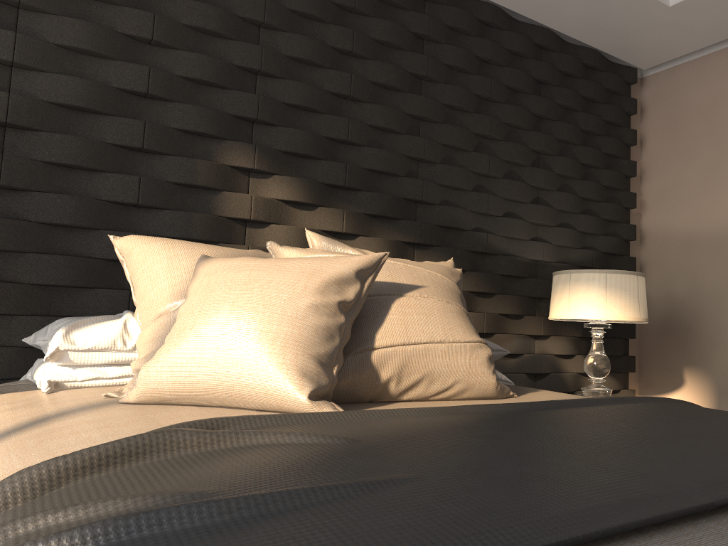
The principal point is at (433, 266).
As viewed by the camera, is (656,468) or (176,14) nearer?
(656,468)

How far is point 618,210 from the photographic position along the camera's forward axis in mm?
3731

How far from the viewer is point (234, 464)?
2.60 ft

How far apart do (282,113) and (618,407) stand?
1770mm

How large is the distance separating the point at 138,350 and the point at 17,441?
0.46m

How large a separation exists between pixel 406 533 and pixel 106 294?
1.87 m

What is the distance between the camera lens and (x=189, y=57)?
232 cm

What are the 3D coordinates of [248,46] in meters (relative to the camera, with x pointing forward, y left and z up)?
(2.45, 0.72, 0.86)

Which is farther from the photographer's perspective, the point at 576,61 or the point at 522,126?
the point at 576,61

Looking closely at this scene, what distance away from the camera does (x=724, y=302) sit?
138 inches

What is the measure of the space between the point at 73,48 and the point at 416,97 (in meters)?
1.40

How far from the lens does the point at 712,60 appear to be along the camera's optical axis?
3.69 metres

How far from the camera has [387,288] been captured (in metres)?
1.65

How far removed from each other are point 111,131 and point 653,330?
10.2ft

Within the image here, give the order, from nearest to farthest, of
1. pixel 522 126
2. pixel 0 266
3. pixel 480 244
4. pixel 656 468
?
pixel 656 468 < pixel 0 266 < pixel 480 244 < pixel 522 126

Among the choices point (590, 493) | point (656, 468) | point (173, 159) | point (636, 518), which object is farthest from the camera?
point (173, 159)

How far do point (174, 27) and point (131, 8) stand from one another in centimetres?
15

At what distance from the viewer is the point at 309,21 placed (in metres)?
2.65

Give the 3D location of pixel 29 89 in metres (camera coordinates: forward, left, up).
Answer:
(2.03, 1.31, 0.58)

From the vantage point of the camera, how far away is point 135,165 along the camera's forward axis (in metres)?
2.22

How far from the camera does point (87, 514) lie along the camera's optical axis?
64cm

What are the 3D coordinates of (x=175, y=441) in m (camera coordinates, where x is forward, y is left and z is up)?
(0.85, 0.35, -0.24)

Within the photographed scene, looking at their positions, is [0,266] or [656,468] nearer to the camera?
[656,468]
